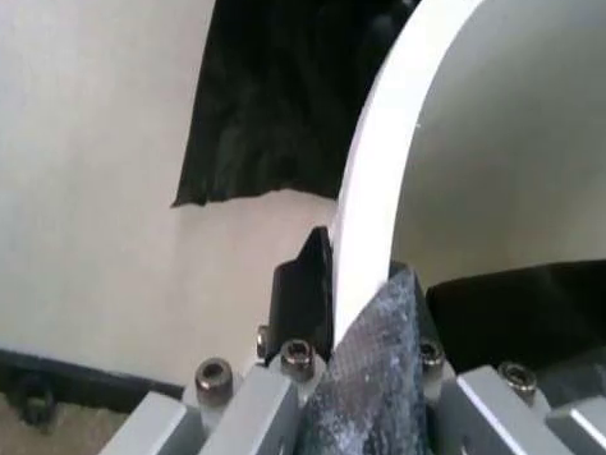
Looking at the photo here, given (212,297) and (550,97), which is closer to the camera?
(550,97)

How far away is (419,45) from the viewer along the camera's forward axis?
0.354ft

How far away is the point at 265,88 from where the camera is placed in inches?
10.22

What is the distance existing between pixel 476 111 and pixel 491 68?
0.74 inches

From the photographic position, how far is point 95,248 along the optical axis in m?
0.371

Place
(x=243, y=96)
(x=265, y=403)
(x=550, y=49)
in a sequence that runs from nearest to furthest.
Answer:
(x=265, y=403), (x=550, y=49), (x=243, y=96)

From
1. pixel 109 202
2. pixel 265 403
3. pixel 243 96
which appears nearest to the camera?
pixel 265 403

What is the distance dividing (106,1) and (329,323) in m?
0.258

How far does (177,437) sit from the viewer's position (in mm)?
74

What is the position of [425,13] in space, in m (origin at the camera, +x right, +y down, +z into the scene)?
(0.032, -0.042, 0.110)

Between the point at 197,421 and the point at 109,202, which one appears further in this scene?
the point at 109,202

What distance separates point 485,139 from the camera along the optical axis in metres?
0.186

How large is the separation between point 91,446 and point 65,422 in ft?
0.113

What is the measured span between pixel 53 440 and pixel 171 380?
126mm

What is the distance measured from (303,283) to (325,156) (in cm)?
23.0

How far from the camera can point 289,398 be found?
81mm

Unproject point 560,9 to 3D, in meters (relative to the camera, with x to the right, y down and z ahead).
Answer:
(0.090, -0.057, 0.146)

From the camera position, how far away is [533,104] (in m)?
0.178

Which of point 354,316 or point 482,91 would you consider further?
point 482,91

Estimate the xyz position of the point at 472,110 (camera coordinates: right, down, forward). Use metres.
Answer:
(0.069, -0.036, 0.170)

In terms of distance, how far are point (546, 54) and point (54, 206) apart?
357mm

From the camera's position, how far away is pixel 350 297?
0.098m

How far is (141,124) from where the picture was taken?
0.321 metres
